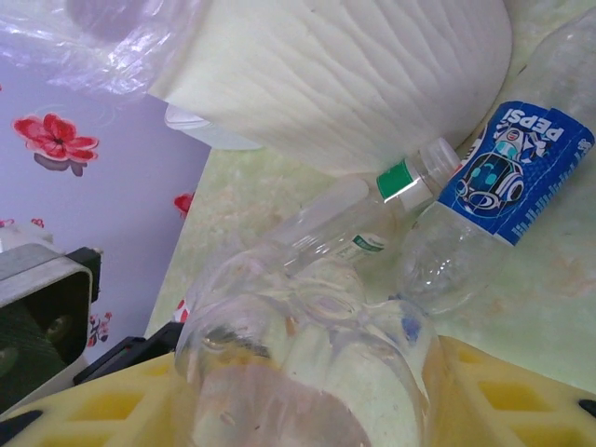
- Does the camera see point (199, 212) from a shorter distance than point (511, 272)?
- No
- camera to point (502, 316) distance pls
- 24.3 cm
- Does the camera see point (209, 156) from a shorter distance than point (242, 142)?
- No
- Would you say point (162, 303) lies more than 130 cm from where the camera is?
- No
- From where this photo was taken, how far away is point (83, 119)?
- 60.0 cm
